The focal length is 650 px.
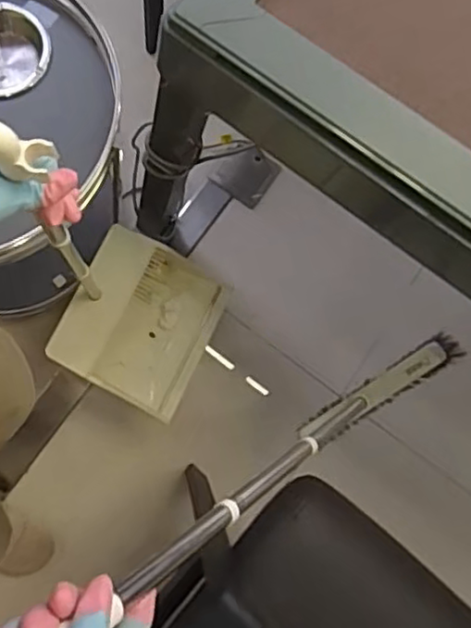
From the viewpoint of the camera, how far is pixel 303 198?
144.5cm

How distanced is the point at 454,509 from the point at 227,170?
32.57 inches

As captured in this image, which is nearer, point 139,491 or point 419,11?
point 419,11

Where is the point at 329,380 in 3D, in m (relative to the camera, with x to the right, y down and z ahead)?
(0.197, 0.133, 1.497)

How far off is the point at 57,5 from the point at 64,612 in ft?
2.53

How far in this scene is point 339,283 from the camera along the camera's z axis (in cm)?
149.1

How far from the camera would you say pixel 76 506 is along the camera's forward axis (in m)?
1.26

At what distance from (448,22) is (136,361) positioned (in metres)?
0.73

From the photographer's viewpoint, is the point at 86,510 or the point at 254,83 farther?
the point at 86,510

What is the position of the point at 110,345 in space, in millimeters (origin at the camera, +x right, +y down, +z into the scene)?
(-220, 52, 1137)

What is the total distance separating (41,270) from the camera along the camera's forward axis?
3.970 feet

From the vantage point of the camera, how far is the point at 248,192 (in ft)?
4.65

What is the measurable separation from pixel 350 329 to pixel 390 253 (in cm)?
18.8

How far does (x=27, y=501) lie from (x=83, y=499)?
0.347 feet

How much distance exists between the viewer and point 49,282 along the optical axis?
1216mm

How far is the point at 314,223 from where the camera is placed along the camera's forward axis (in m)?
1.47

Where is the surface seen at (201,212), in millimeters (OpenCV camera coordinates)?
(-77, -225, 1412)

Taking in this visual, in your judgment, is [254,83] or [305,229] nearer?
[254,83]

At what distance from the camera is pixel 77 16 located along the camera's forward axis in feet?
2.83

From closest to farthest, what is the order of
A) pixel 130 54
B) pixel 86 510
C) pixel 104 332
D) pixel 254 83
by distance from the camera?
1. pixel 254 83
2. pixel 104 332
3. pixel 86 510
4. pixel 130 54

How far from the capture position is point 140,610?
0.50 m

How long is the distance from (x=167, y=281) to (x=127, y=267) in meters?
0.10

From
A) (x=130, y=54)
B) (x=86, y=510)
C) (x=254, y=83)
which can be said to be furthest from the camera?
(x=130, y=54)
